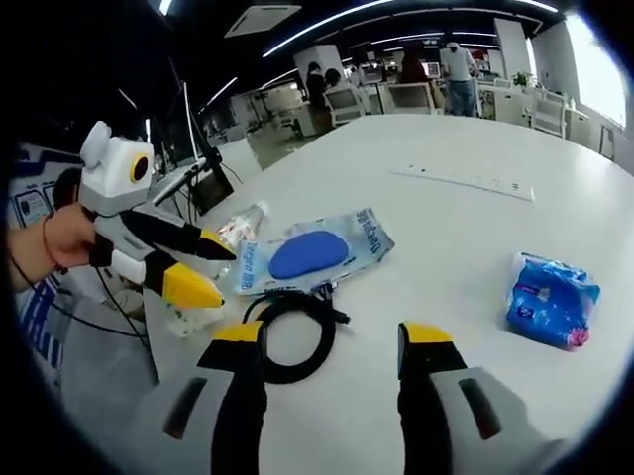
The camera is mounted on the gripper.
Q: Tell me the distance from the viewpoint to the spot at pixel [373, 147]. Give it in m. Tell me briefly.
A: Its depth is about 0.554 m.
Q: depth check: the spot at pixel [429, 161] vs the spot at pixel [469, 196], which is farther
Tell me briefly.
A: The spot at pixel [429, 161], it's more distant.
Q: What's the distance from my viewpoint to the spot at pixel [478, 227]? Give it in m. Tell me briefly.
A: Close to 0.234 m.
